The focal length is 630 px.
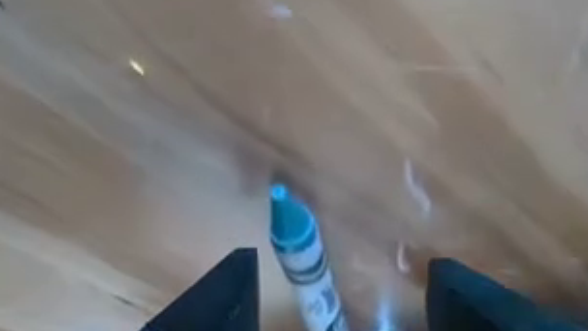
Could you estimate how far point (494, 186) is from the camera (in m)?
0.107

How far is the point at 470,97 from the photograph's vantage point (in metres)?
0.088

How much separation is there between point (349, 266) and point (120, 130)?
0.059 meters

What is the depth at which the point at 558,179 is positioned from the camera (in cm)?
10.5

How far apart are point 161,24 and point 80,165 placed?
1.50 inches

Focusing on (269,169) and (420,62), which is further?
(269,169)

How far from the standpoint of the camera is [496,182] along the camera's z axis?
0.106 metres

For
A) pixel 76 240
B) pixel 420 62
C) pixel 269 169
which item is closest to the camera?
pixel 420 62

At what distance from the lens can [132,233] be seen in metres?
0.125

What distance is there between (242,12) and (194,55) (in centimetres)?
1.0

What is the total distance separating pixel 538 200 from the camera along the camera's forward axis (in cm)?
11.0

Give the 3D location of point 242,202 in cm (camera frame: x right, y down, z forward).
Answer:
(-0.9, 0.7, 11.4)

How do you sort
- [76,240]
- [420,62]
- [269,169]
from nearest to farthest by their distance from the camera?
1. [420,62]
2. [269,169]
3. [76,240]

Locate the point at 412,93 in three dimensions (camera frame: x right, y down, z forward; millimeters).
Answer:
(17, -10, 88)

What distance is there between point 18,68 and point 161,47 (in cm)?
2.1

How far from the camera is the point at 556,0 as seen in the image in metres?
0.074

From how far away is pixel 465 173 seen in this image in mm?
104

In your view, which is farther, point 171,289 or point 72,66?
point 171,289

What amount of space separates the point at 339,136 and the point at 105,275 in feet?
0.243

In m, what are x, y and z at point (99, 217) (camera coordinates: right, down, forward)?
(-0.037, 0.010, 0.121)

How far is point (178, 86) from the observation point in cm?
8.8

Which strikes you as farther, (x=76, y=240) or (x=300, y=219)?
(x=76, y=240)

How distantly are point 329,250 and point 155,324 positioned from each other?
0.058 metres
